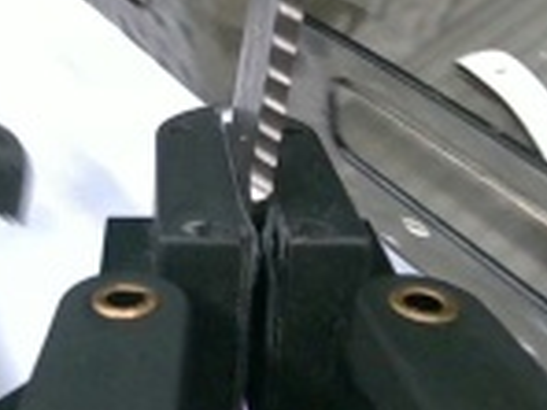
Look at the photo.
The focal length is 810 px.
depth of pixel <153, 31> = 300 mm.
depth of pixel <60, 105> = 311 mm.
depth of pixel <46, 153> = 296 mm.
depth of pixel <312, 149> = 97 mm.
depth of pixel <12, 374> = 241 mm.
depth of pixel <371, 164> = 237 mm.
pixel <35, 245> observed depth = 271 mm.
